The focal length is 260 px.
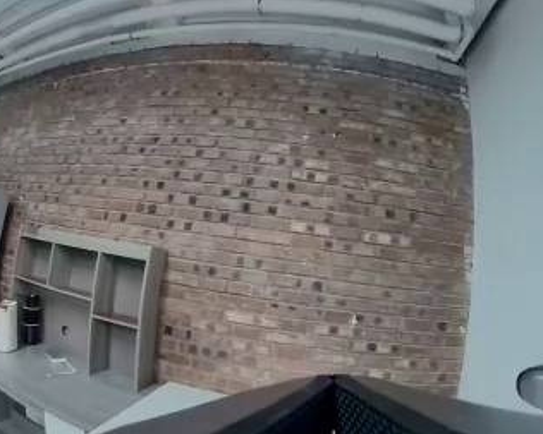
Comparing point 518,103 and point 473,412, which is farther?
point 518,103

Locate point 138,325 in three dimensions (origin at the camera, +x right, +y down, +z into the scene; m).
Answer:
(-0.535, 0.402, 0.945)

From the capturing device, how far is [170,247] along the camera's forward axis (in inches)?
45.14

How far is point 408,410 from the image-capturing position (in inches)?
2.14

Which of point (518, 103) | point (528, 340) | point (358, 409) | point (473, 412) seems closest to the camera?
point (473, 412)

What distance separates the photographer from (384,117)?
3.835 ft

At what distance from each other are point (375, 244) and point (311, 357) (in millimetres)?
543

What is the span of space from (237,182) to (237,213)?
141 mm

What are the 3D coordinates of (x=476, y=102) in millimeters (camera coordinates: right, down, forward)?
(1047, -664, 1082)

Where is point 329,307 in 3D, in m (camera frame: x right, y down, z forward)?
(0.224, 0.366, 0.983)

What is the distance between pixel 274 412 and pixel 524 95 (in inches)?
53.58

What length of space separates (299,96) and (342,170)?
44.8 cm

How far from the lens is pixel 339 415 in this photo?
0.269ft

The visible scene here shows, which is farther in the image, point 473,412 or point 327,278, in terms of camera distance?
point 327,278

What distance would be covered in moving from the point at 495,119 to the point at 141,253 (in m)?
1.664

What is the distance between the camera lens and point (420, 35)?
3.580 ft

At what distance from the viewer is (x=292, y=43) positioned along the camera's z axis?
4.470 feet

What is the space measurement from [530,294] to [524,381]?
86.3 centimetres

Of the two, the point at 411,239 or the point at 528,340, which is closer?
the point at 528,340

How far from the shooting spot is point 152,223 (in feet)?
3.903

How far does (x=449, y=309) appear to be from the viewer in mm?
897

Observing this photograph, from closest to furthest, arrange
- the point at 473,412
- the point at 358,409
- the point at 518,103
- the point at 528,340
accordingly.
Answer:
the point at 473,412 → the point at 358,409 → the point at 528,340 → the point at 518,103

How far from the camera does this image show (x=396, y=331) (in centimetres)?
91.3
